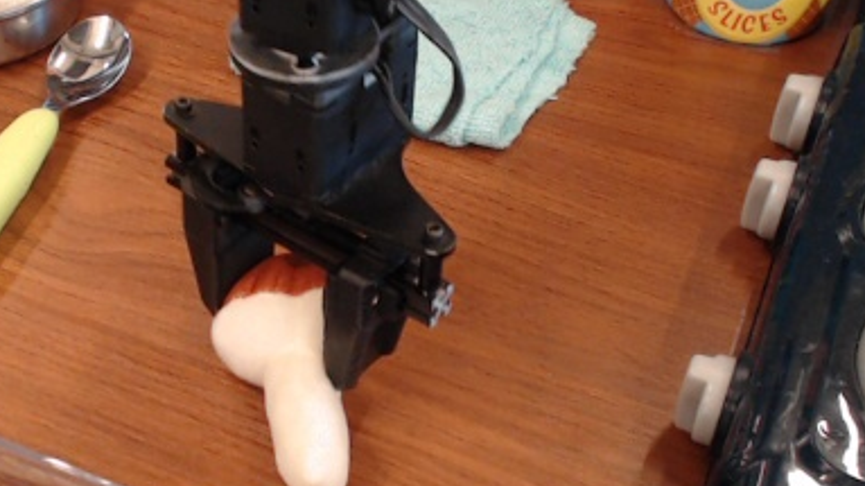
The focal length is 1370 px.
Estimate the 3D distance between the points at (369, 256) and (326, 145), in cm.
3.5
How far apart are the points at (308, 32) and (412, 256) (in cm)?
7.6
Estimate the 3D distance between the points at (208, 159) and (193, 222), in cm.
2.0
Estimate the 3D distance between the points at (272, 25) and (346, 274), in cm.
7.3
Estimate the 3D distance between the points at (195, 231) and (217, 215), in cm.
1.1
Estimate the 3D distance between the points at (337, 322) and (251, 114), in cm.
6.5
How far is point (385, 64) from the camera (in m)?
0.374
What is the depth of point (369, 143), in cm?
38.6
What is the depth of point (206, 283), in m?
0.428
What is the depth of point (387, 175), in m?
0.388
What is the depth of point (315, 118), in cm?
36.0
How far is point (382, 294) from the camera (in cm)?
38.3
